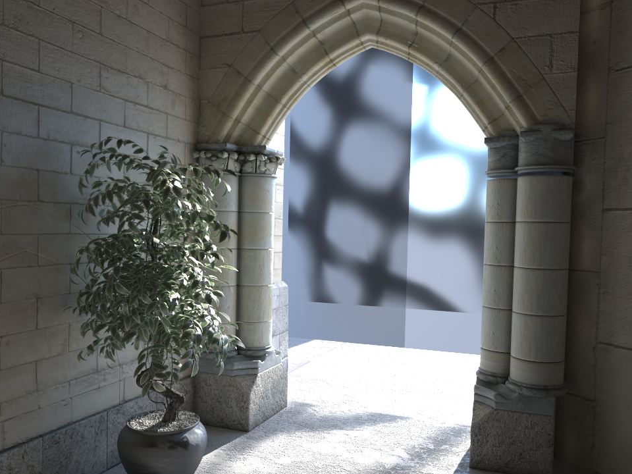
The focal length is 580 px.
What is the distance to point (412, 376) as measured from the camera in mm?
4941

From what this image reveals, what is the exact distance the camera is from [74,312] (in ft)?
8.31

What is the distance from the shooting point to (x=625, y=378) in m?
2.80

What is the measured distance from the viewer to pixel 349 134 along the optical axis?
5.22m

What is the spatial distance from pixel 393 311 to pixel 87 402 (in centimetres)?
706

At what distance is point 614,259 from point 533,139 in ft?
2.33

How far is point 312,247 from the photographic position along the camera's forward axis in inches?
211

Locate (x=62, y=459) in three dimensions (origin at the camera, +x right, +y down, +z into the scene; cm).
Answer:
(-114, 100, 258)

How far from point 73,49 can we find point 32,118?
41 centimetres

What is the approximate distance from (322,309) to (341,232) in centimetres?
135

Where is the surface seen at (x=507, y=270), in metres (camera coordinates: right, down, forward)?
(1.02, 0.18, 3.10)

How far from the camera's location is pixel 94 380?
9.16ft

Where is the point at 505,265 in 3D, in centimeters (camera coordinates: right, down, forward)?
(102, 15, 314)

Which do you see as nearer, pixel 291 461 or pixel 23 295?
pixel 23 295

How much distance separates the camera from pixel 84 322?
8.55 ft

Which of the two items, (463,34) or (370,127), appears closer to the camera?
(463,34)

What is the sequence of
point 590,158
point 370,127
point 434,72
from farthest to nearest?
point 370,127
point 434,72
point 590,158

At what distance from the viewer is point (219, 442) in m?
3.27

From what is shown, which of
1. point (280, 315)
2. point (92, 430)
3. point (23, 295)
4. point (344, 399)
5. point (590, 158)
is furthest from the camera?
point (280, 315)

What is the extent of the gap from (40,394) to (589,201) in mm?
2792

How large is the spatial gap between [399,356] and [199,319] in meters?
3.60

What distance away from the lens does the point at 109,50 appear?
2.86 meters

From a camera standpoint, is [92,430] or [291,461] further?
[291,461]
